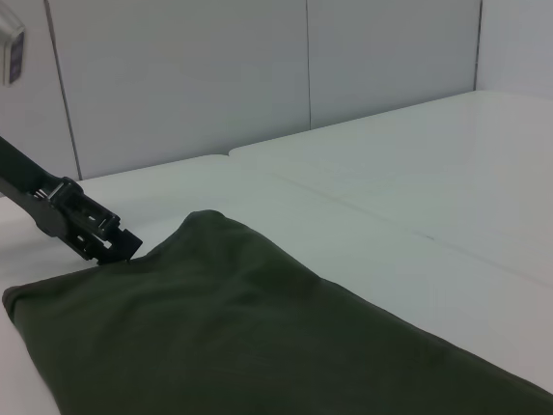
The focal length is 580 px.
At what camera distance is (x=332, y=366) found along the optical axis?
1.240 ft

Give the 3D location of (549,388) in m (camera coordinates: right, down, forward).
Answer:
(0.160, 0.106, 0.345)

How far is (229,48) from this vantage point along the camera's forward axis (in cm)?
86.2

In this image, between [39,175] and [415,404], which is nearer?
[415,404]

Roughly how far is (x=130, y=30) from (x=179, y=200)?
0.248 m

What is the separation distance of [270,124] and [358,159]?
19.6 cm

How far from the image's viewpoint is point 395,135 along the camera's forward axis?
91.6cm

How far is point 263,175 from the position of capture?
30.33 inches

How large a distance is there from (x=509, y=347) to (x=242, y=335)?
0.179 metres

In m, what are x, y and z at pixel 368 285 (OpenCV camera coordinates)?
(0.074, 0.063, 0.474)

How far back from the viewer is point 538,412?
0.323 metres

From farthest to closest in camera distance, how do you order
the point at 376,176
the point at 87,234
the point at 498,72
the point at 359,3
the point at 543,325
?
the point at 498,72
the point at 359,3
the point at 376,176
the point at 87,234
the point at 543,325

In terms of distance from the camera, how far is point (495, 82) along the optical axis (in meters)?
1.137

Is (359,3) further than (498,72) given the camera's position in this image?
No

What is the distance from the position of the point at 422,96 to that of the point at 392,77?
0.090 m

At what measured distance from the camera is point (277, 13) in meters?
0.887

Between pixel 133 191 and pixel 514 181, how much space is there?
46.2 cm

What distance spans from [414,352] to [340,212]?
25.9cm

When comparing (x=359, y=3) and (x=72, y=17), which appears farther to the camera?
(x=359, y=3)

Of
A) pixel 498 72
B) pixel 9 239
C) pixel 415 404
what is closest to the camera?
pixel 415 404

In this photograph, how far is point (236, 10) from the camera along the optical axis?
2.787ft

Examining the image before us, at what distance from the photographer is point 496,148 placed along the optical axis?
81.3cm

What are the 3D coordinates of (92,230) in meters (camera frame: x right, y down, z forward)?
(-0.165, 0.020, 0.524)
